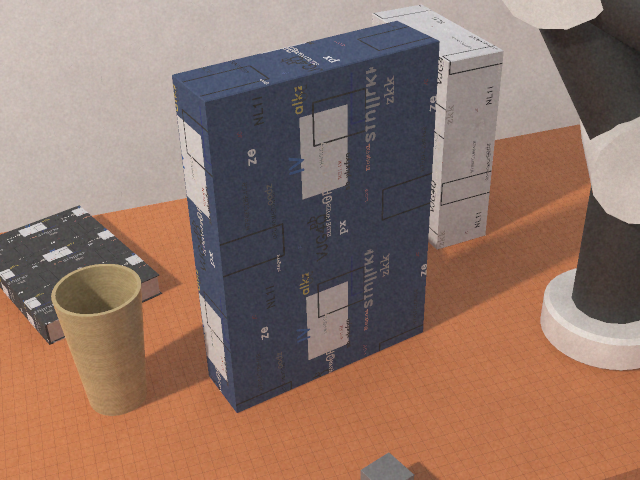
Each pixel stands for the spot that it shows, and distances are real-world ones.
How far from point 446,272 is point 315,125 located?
1.015ft

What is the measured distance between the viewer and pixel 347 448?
2.221 feet

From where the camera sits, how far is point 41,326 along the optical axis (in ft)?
2.581

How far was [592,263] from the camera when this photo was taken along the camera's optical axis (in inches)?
28.62

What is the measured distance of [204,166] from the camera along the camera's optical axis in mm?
595

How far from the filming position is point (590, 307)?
0.746m

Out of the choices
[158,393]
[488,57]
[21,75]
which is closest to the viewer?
[158,393]

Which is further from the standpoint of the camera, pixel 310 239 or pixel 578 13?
pixel 310 239

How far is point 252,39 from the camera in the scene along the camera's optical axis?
3.566ft

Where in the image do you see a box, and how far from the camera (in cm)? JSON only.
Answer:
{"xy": [309, 204], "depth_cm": 64.6}

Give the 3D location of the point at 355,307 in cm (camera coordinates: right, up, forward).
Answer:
(3.0, -5.7, 72.7)

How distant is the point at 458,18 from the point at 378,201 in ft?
1.880

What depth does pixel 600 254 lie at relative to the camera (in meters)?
0.715

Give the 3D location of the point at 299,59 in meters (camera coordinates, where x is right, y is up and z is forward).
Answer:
(-0.015, 0.128, 0.613)

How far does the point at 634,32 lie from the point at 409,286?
0.281 metres

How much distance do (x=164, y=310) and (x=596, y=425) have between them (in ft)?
1.321

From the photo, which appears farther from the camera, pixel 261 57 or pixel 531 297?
pixel 531 297

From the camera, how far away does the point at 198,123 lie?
0.579m
